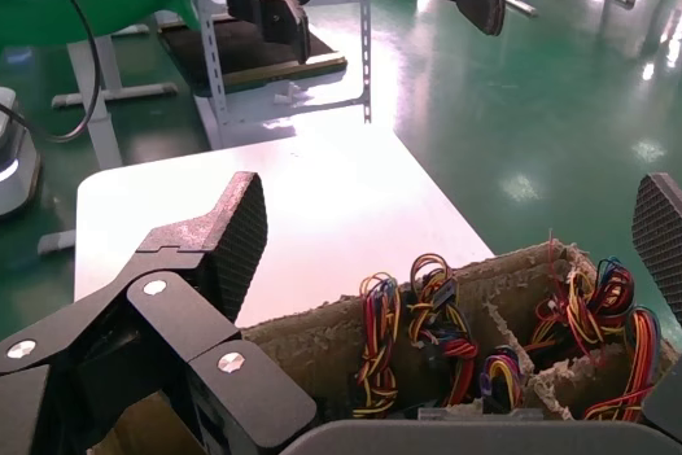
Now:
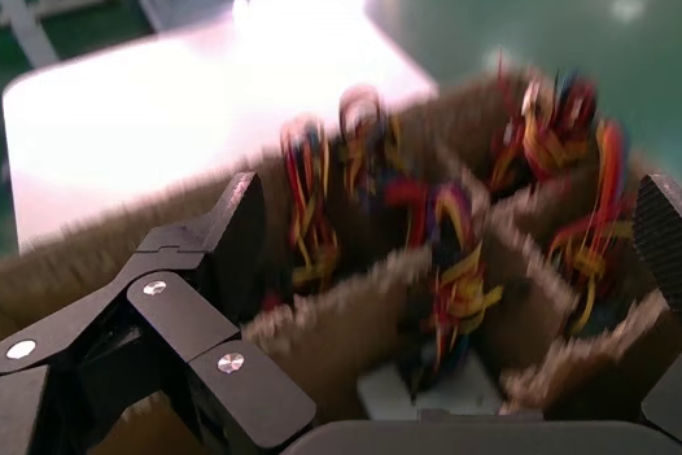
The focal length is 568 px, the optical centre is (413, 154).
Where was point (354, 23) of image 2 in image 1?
[402, 156]
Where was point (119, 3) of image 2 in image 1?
[176, 95]
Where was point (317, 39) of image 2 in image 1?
[366, 167]
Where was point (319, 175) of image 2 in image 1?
[391, 326]
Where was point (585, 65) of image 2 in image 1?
[609, 212]
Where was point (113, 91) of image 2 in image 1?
[177, 193]
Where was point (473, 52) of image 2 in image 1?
[497, 184]
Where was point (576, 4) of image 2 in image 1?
[601, 147]
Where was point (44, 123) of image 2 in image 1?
[112, 216]
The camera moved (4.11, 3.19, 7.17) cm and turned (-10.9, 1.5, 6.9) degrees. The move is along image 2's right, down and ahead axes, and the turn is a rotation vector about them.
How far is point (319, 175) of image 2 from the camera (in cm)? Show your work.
In image 1: (391, 326)
Lens distortion: small
Corrected for the turn = (391, 326) rotated by (10.9, -1.5, -6.9) degrees = (391, 216)
Disparity in x = 391 - 319 = 72 px
Pixels from centre = 391 - 413 = -22 px
Depth = (focal length × move right - pixels from centre × move ahead) / disparity = (568 × 4.11 - (-22) × 7.17) / 72 = (2334.48 - (-157.74)) / 72 = 2492.22 / 72 = 34.6 cm
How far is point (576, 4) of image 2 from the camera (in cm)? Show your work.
In image 1: (601, 147)
Lens distortion: small
Corrected for the turn = (601, 147) rotated by (10.9, -1.5, -6.9) degrees = (580, 16)
Disparity in y = 16 - 4 = 12 px
Pixels from centre = 16 - 154 = -138 px
Depth = (focal length × move down - pixels from centre × move ahead) / disparity = (568 × 3.19 - (-138) × 7.17) / 12 = (1811.92 - (-989.46)) / 12 = 2801.38 / 12 = 233.4 cm
